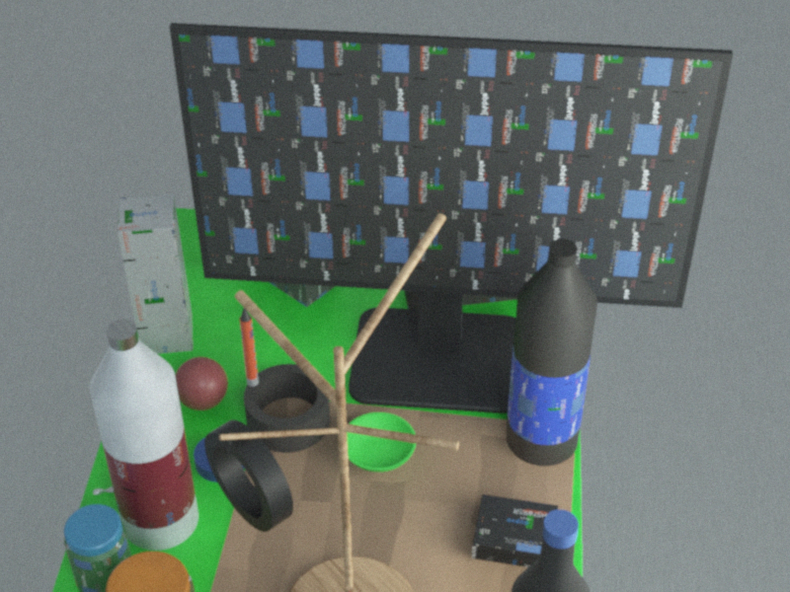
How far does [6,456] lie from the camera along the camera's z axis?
2540mm

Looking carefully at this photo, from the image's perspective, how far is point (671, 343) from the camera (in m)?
2.749

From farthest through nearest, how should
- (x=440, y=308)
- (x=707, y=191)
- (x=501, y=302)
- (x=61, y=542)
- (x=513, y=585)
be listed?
(x=707, y=191), (x=61, y=542), (x=501, y=302), (x=440, y=308), (x=513, y=585)

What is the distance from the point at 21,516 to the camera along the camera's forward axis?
2437mm

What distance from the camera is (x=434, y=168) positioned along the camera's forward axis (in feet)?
4.954

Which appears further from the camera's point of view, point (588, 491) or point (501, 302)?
point (588, 491)

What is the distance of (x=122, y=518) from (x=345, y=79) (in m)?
0.549

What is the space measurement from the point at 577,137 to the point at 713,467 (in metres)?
1.230

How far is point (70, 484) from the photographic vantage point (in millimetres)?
2489

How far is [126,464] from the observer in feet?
4.645

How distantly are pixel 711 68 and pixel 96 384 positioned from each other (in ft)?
2.338

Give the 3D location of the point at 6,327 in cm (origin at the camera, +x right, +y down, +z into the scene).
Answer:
(-81.1, 6.5, 279.2)

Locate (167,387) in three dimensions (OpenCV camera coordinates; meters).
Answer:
(-0.234, 0.094, 1.377)

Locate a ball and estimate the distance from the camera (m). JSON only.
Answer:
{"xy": [200, 383], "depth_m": 1.627}

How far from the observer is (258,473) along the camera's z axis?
118.0 cm

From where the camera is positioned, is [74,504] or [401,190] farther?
[74,504]

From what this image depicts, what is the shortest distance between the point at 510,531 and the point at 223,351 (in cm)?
47.1

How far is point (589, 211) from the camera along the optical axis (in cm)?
153.2

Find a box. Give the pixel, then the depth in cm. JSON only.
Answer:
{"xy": [156, 271], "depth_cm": 164.5}
